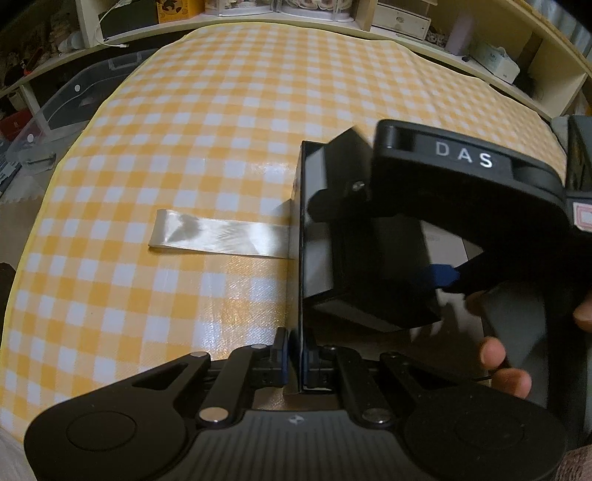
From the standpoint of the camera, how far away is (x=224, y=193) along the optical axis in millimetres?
238

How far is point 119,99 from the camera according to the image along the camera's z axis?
0.27 metres

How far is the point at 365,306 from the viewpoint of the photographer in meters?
0.14

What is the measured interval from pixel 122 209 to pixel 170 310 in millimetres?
111

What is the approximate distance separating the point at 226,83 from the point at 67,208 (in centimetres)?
25.7

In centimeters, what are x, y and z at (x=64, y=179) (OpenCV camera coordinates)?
(-25.2, -9.9, 21.3)

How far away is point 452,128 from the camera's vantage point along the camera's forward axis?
349 mm

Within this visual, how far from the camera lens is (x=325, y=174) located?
0.535ft

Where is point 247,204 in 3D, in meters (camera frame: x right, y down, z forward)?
(-0.041, -0.058, 0.238)

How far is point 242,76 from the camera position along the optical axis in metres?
0.32

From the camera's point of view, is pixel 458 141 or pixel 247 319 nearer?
pixel 458 141

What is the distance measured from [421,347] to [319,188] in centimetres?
15.0

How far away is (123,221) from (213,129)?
0.14 metres

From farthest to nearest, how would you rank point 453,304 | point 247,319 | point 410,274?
point 453,304, point 247,319, point 410,274

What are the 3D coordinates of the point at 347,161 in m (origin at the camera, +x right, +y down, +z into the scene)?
(0.032, -0.066, 0.156)

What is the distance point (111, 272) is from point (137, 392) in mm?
171

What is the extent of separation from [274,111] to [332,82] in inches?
4.91

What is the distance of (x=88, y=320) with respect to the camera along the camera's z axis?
17.3 cm

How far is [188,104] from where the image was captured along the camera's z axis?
280 mm

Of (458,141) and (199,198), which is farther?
(199,198)

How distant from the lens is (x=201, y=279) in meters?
0.20

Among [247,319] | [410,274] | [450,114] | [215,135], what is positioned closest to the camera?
[410,274]

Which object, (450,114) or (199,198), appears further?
(450,114)
